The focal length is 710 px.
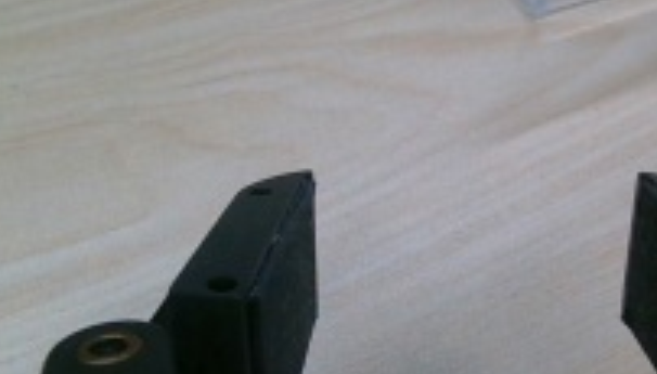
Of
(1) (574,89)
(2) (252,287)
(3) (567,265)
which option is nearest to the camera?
(2) (252,287)

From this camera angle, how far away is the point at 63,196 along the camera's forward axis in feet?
0.510

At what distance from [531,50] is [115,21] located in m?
0.105

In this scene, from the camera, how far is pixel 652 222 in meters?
0.093

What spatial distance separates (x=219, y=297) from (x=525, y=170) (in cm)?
10.2

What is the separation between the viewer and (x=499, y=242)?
0.486ft

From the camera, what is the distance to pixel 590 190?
0.156 m

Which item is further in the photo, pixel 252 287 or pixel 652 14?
pixel 652 14

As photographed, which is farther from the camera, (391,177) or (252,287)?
(391,177)

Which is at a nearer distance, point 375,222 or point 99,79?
point 375,222

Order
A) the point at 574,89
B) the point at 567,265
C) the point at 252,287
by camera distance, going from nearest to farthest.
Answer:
the point at 252,287 < the point at 567,265 < the point at 574,89

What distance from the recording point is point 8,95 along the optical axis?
0.561ft

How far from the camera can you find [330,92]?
17.2 cm

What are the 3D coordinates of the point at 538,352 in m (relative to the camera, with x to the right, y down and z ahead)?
(0.042, 0.033, 0.134)

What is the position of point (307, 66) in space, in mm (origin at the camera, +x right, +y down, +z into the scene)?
(-4, -29, 177)

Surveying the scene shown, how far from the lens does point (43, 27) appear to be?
0.183 meters

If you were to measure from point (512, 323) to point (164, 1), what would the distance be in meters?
0.119

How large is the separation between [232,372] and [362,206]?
3.17 inches

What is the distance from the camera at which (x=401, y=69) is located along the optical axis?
6.96 inches

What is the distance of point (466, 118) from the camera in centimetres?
16.8

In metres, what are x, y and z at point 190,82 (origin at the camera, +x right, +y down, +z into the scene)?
(-0.031, -0.024, 0.174)

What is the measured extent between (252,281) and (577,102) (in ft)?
0.398

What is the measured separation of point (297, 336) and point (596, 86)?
0.117m
